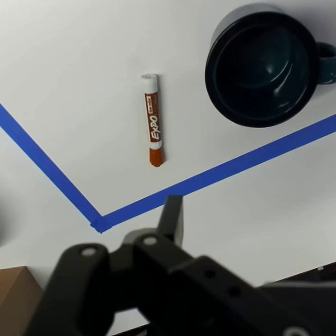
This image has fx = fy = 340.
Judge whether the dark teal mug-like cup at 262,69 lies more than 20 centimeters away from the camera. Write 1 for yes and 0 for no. 1
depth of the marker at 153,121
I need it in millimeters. ~419 millimeters.
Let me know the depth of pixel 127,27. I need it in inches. ~14.9 inches.
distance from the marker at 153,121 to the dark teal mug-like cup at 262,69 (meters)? ~0.140 meters.
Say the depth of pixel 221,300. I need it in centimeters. ~8.0 centimeters.
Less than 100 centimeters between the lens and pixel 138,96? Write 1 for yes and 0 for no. 1
